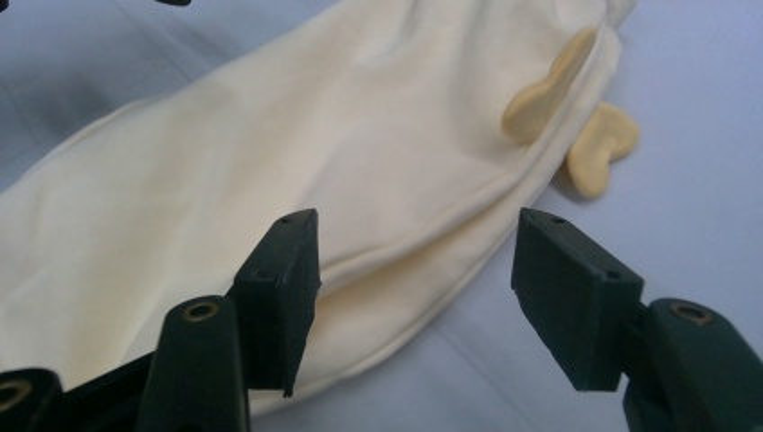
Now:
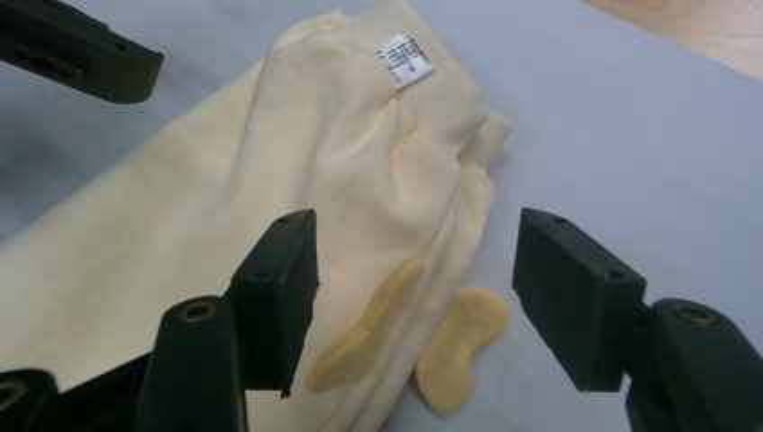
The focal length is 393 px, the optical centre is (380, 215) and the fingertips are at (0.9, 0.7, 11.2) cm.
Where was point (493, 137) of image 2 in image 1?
[622, 5]
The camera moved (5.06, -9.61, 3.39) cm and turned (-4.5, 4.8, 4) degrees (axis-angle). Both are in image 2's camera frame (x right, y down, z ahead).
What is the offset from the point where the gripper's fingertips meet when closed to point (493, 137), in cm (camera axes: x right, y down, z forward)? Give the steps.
In image 1: (622, 5)
Lens distortion: small
Without the rotation = (622, 5) rotated by (4.5, -4.8, -4) degrees = (573, -41)
Parallax in y = -41 - 137 = -178 px
Pixels from centre = -41 - 215 = -256 px
Depth = (focal length * move down - pixels from centre * move ahead) / parallax = (393 * (-9.61) - (-256) * 3.39) / (-178) = (-3776.73 - (-867.84)) / (-178) = -2908.89 / (-178) = 16.3 cm
Right of the camera = (x - centre x) * depth / focal length = (493 - 380) * 16.3 / 393 = 4.7 cm
Down from the camera = (y - centre y) * depth / focal length = (137 - 215) * 16.3 / 393 = -3.2 cm
Offset = (right, down, depth) - fingertips = (4.7, -3.2, 16.3) - (0.9, 0.7, 11.2) = (3.8, -3.9, 5.1) cm
Is that point where the fingertips would close? no
